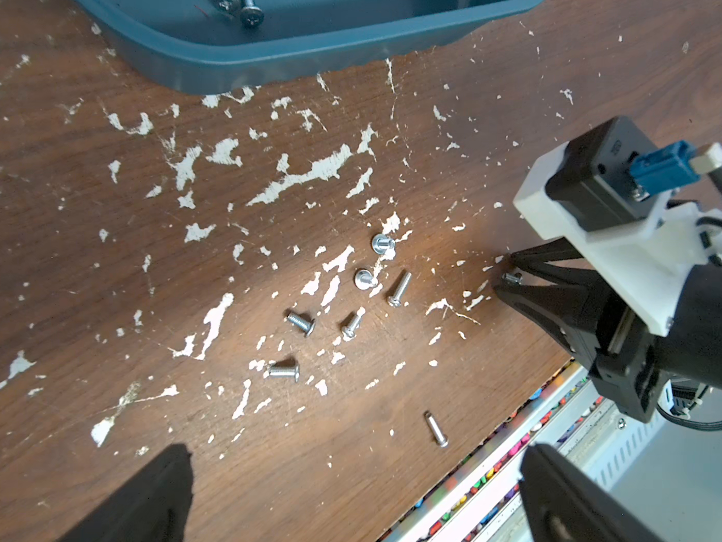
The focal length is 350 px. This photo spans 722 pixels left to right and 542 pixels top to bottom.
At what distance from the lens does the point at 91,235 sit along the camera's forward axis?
0.501 feet

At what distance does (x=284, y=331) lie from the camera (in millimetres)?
196

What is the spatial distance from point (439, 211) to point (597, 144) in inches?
4.30

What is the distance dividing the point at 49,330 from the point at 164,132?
9.7 centimetres

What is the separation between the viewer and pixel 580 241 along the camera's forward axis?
16.0cm

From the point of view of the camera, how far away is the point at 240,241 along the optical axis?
7.16 inches

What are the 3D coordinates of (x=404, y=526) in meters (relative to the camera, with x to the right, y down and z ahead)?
(0.029, 0.165, 0.244)

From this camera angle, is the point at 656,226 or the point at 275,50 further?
the point at 656,226

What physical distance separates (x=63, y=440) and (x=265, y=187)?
0.14 m

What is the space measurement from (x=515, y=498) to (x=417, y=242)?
22.1cm

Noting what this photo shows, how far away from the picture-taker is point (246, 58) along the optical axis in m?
0.12

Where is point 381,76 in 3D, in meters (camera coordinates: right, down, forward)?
(0.012, -0.112, 0.212)

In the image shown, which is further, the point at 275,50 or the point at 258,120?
the point at 258,120

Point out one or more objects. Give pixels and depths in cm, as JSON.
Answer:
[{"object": "lone screw", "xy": [436, 428], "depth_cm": 24.4}]

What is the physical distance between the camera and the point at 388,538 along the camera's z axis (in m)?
0.24

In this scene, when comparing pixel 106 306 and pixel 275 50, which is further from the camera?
pixel 106 306

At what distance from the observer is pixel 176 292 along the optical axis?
170mm

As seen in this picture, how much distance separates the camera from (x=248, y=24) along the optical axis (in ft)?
0.57
